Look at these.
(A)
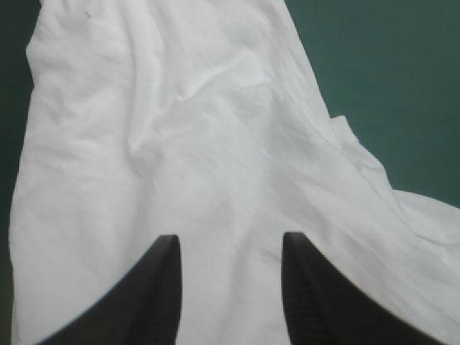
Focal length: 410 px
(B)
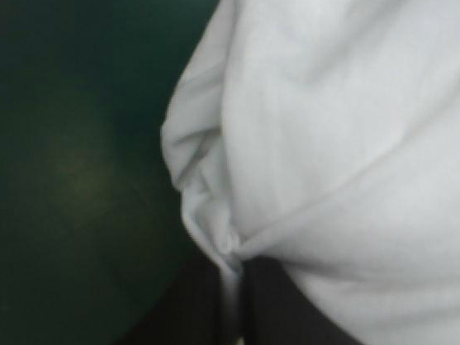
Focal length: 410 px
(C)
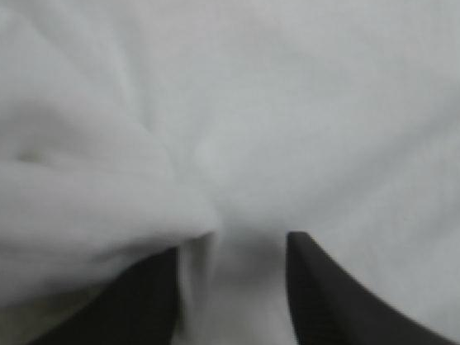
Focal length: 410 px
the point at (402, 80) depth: 13.0 centimetres.
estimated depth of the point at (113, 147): 10.3 centimetres.
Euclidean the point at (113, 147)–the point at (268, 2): 5.9 centimetres.
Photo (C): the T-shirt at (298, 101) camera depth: 12.3 centimetres.
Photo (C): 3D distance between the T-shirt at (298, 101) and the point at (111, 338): 8.3 centimetres.
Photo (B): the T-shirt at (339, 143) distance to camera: 11.2 centimetres.
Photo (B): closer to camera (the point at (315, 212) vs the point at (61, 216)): The point at (315, 212).
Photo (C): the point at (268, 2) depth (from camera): 11.4 centimetres.
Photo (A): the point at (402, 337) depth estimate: 6.9 centimetres.
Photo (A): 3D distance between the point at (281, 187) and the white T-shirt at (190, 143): 6.3 centimetres.
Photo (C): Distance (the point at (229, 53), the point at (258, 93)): 1.5 centimetres.
